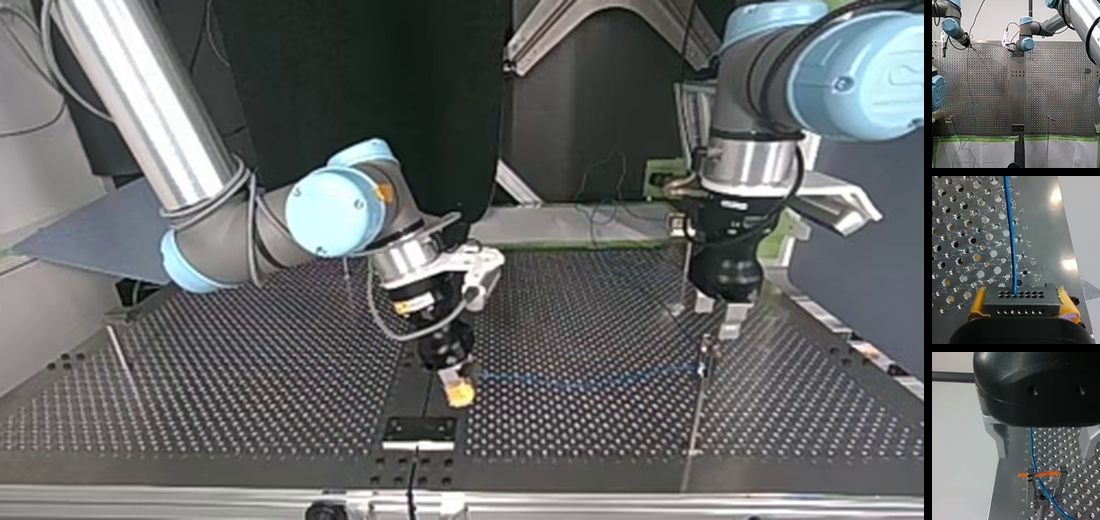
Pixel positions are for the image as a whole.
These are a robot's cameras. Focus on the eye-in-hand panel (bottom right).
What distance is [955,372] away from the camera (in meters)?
0.652

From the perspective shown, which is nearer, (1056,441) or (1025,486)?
(1025,486)

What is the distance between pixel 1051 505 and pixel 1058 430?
170 millimetres

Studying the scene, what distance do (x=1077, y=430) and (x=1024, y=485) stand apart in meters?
0.169

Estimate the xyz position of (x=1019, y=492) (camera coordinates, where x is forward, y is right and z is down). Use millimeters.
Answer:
(340, 5, 91)

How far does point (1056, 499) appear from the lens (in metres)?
0.328

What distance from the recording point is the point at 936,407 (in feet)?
4.479

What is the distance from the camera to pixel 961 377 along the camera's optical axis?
0.645 meters

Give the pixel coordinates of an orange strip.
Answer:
[1041,474]

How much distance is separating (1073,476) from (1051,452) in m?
0.064

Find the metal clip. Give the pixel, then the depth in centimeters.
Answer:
(1030, 489), 18.4 centimeters

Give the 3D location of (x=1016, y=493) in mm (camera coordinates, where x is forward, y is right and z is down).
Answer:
(338, 1, 92)

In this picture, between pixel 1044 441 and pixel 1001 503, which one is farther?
pixel 1044 441

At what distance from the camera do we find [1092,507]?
317mm

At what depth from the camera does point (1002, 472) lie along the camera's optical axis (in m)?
0.367

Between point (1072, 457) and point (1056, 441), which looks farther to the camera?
point (1056, 441)

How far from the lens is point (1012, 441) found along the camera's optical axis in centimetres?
41.9

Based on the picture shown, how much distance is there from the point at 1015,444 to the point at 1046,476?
0.300 feet

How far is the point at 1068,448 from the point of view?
15.79 inches
